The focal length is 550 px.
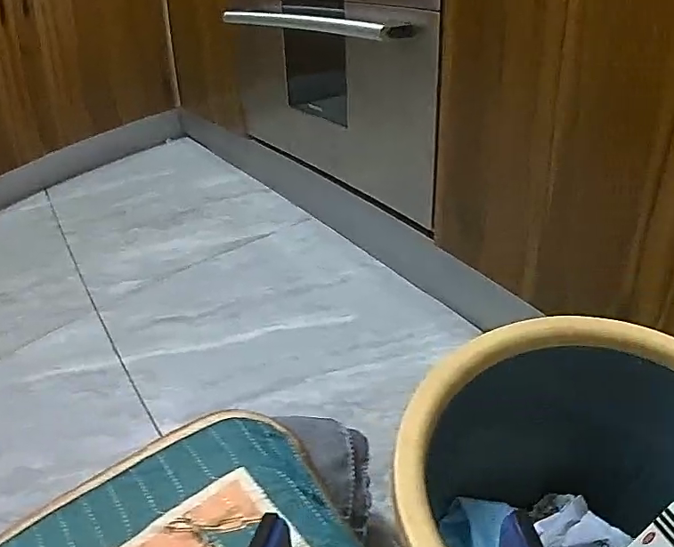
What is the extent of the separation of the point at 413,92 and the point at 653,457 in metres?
0.522

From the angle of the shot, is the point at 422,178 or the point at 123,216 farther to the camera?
the point at 123,216

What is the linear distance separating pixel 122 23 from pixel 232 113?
1.608 feet

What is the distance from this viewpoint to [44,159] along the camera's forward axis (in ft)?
4.450

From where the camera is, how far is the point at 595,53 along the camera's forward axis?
447 millimetres

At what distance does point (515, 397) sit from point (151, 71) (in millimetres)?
1431

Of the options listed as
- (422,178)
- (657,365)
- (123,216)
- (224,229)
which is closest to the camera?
(657,365)

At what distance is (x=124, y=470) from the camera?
306mm

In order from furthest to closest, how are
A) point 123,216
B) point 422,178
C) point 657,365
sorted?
point 123,216
point 422,178
point 657,365

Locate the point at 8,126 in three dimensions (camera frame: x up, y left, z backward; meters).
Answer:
(0.440, 0.874, -1.251)

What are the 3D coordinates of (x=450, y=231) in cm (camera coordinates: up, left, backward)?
(5.8, -14.9, -72.4)

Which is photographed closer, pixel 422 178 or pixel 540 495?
pixel 540 495

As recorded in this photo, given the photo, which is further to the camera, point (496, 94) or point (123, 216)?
point (123, 216)

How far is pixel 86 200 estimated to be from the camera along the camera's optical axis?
128.0 centimetres

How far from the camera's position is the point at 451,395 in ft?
1.028

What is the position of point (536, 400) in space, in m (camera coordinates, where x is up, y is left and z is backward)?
(-0.087, -0.142, -0.364)

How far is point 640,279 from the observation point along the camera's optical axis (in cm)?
48.5

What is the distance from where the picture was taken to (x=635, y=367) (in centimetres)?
34.2

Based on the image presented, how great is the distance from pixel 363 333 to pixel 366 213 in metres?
0.223

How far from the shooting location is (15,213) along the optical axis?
129.1 cm

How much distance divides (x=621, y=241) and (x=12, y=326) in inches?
37.22

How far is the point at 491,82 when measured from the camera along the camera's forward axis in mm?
571

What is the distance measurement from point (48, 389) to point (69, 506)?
1.667 feet
